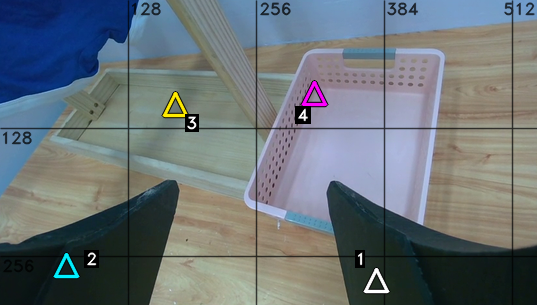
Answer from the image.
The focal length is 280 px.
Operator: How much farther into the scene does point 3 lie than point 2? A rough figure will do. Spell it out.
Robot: fifty-seven centimetres
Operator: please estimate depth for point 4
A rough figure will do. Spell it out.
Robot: fifty-two centimetres
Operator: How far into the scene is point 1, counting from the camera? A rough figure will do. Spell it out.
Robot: nine centimetres
